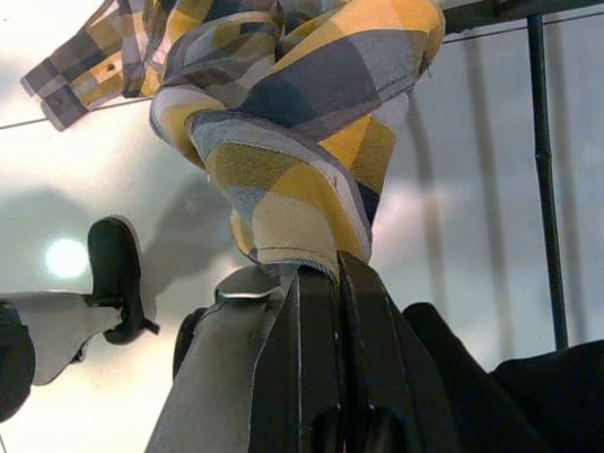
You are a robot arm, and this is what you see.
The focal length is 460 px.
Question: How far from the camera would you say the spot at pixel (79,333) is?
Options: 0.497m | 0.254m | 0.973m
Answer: 0.497m

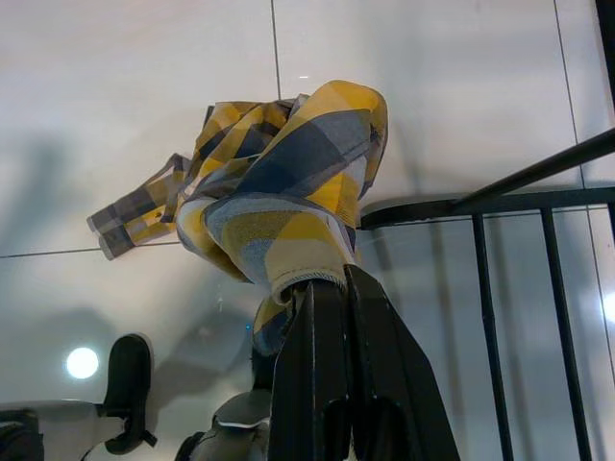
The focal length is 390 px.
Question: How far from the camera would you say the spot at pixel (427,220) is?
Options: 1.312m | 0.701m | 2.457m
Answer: 0.701m

